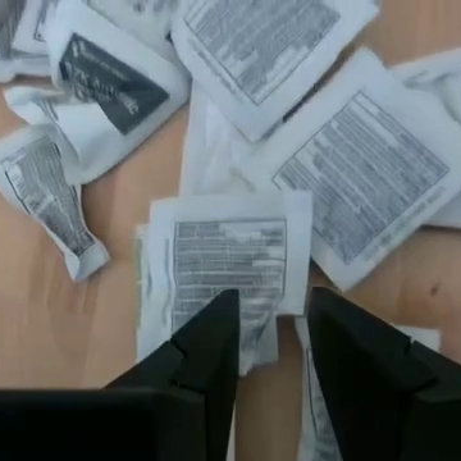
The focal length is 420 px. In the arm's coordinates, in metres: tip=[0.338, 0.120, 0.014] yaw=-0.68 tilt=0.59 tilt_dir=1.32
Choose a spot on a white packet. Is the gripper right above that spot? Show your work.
White packet: pixel (229, 261)
Going straight down, the gripper lands at: (280, 304)
Offset right in the image ~ -0.014 m
Offset up in the image ~ 0.012 m
Image right, in the arm's axes = (cos(yaw), sin(yaw)) = (cos(-0.68), sin(-0.68)) = (0.778, -0.629)
Image up, in the arm's axes = (-sin(yaw), cos(yaw)) = (0.629, 0.778)
Move = offset right * image right + offset up * image up = -0.014 * (0.778, -0.629) + 0.012 * (0.629, 0.778) = (-0.003, 0.018) m
Goal = tip + move = (0.338, 0.120) + (-0.003, 0.018) = (0.335, 0.138) m
Distance to move = sqrt((-0.003)**2 + 0.018**2) = 0.018 m
Lined up (within 0.02 m)? 0.018 < 0.02, so yes
